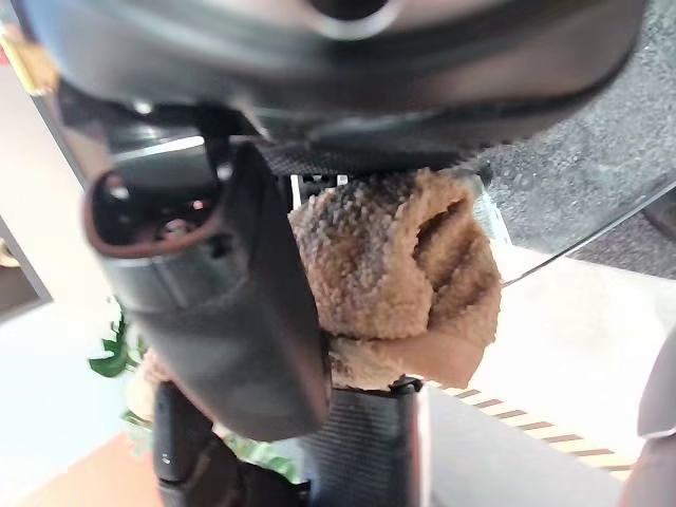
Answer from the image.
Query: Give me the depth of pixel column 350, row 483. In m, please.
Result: 0.146
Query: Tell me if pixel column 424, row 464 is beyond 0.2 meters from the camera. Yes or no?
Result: No
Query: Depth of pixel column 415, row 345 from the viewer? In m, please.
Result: 0.081
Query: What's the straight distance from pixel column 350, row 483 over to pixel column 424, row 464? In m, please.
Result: 0.035
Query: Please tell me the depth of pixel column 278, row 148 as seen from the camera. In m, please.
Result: 0.068
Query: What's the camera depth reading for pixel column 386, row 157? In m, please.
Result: 0.073
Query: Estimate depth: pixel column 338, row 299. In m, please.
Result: 0.084
